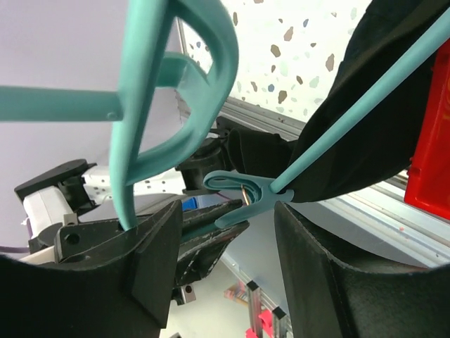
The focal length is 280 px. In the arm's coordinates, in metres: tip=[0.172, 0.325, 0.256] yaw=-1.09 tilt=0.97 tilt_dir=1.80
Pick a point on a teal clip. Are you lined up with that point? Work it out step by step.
Teal clip: at (263, 190)
Where the gripper would land, going straight down: (268, 186)
Gap right in the image ≈ -0.002 m
Gap up in the image ≈ -0.004 m
Image right, in the arm's axes = (cos(yaw), sin(yaw)) = (cos(-1.09), sin(-1.09)) = (0.462, -0.887)
Image up, in the arm's axes = (-sin(yaw), cos(yaw)) = (0.887, 0.462)
Move = gap right * image right + gap up * image up = -0.002 * (0.462, -0.887) + (-0.004) * (0.887, 0.462) = (-0.004, 0.000) m
New position = tip + move = (0.172, 0.325) + (-0.004, 0.000) = (0.168, 0.325) m
Length of the move = sqrt((-0.004)^2 + 0.000^2) = 0.004 m
Lined up (within 0.02 m)? 0.004 < 0.02, so yes
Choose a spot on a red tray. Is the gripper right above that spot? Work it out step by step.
Red tray: at (429, 181)
Where the gripper would land, going straight down: (268, 186)
Gap right in the image ≈ 0.040 m
Gap up in the image ≈ -0.042 m
Image right, in the arm's axes = (cos(yaw), sin(yaw)) = (cos(-1.09), sin(-1.09)) = (0.462, -0.887)
Image up, in the arm's axes = (-sin(yaw), cos(yaw)) = (0.887, 0.462)
Move = gap right * image right + gap up * image up = 0.040 * (0.462, -0.887) + (-0.042) * (0.887, 0.462) = (-0.019, -0.055) m
New position = tip + move = (0.172, 0.325) + (-0.019, -0.055) = (0.153, 0.270) m
Length of the move = sqrt((-0.019)^2 + (-0.055)^2) = 0.058 m
Lined up (within 0.02 m)? 0.058 >= 0.02, so no
